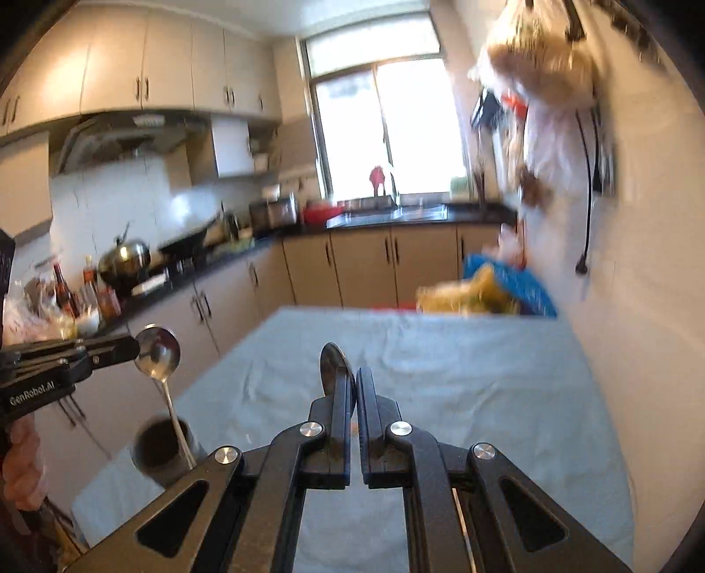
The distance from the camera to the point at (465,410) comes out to 0.32 m.
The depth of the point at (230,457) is 0.06 m.
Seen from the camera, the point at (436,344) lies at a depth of 0.47 m.
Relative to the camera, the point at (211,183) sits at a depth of 1.63 m.
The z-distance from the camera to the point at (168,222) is 1.42 m.
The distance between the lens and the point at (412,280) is 1.53 m.
